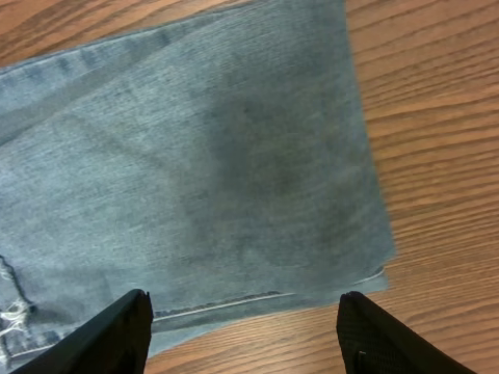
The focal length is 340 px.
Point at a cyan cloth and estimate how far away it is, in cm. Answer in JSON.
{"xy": [146, 162], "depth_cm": 22.7}
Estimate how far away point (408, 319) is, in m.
0.265
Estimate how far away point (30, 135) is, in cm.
22.3
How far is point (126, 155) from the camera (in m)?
0.226
